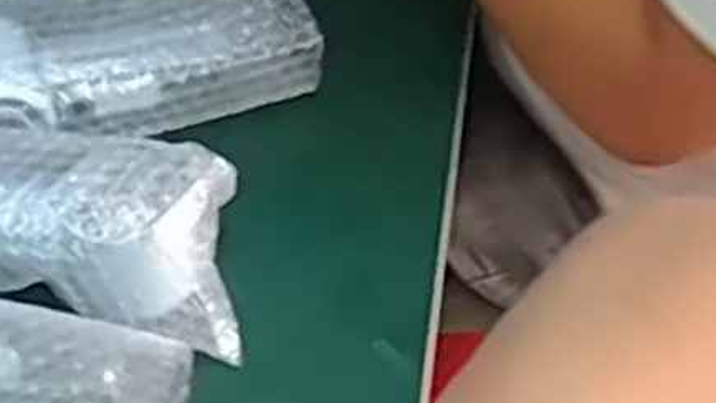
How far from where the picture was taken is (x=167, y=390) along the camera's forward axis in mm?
437

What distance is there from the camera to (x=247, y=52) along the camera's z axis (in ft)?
1.661

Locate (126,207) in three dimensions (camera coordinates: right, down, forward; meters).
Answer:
(-0.094, 0.002, 0.419)

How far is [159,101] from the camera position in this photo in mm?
497

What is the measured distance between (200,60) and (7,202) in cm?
13.2

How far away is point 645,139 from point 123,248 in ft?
0.874

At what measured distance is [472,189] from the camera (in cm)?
73.9

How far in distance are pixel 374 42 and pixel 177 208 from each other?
25.7 cm

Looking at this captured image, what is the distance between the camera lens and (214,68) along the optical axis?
19.64 inches

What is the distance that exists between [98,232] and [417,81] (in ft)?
0.920

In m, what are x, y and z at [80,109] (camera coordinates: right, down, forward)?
(-0.131, -0.043, 0.485)

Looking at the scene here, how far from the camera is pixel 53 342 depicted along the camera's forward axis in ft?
1.281

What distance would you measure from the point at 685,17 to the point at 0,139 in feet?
0.981

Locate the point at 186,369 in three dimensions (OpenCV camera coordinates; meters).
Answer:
(-0.074, 0.072, 0.446)

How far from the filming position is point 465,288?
2.513 feet

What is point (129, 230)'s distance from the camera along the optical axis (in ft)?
1.363

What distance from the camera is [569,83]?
53.5 centimetres
